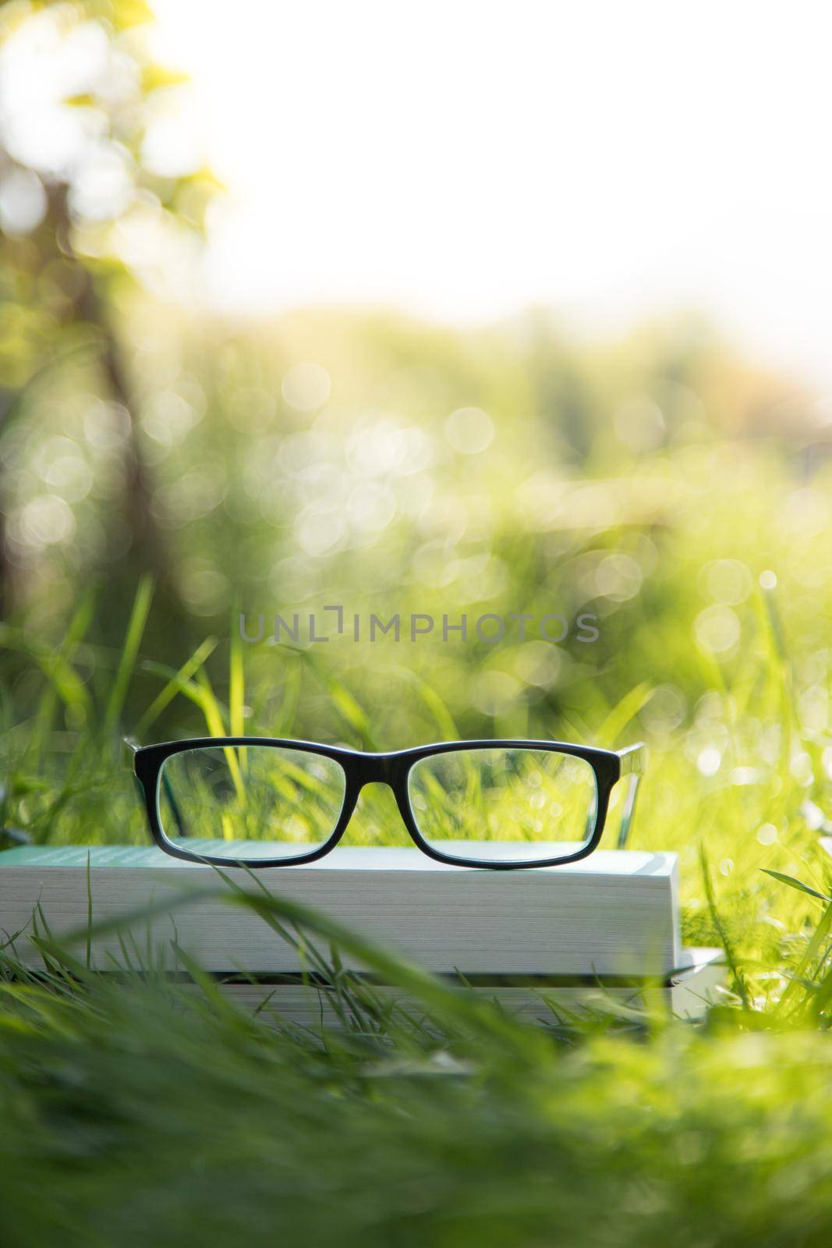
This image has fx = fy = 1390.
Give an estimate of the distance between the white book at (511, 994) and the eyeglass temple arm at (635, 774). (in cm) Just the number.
8.9

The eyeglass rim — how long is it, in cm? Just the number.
13.5

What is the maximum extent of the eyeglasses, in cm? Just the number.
14.7

